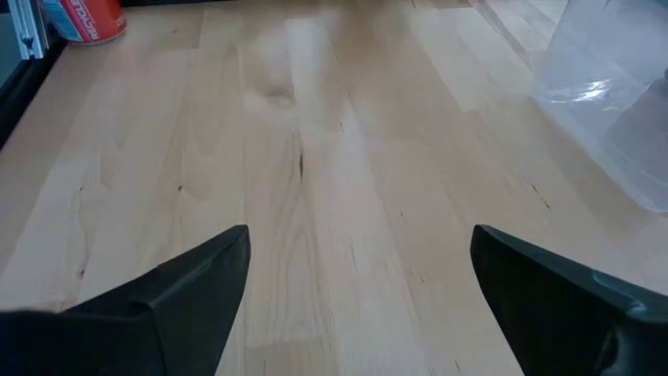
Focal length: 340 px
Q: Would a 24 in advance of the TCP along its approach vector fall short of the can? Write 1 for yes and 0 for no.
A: 0
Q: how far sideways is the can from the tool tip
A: 10.0 in left, more or less.
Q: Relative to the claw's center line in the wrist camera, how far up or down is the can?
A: Estimate: 3.7 in up.
